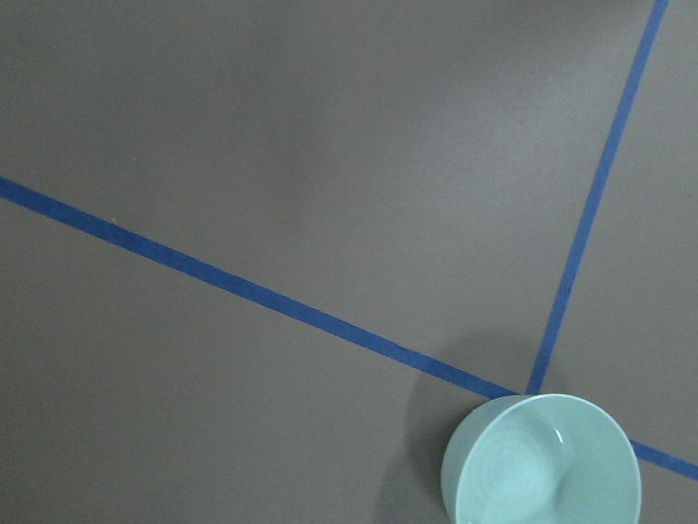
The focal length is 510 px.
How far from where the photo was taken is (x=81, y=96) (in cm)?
27.6

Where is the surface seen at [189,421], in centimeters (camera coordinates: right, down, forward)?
(-9.0, 8.8, 28.4)

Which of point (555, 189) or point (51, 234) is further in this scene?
point (555, 189)

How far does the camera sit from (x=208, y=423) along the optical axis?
0.286 metres

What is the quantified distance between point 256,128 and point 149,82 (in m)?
0.063

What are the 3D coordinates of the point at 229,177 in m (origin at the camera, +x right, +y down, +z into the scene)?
(-0.069, -0.050, 0.293)

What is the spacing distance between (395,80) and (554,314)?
18.4cm

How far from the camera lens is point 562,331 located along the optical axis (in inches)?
13.25

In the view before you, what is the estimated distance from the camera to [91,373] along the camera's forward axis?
274mm

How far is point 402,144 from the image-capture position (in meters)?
0.316

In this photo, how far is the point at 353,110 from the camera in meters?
0.310

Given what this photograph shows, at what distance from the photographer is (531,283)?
0.333 metres

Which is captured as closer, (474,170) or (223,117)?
(223,117)

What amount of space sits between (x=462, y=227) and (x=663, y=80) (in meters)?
0.191

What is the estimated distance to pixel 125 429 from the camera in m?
0.277

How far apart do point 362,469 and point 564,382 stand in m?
0.146

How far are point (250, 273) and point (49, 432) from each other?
5.31 inches

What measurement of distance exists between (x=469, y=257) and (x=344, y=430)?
0.133 metres

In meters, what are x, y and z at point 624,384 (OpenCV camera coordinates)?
(0.188, 0.082, 0.346)

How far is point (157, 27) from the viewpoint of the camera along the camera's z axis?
0.285 metres

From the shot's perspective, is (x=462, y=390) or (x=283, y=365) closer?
(x=283, y=365)
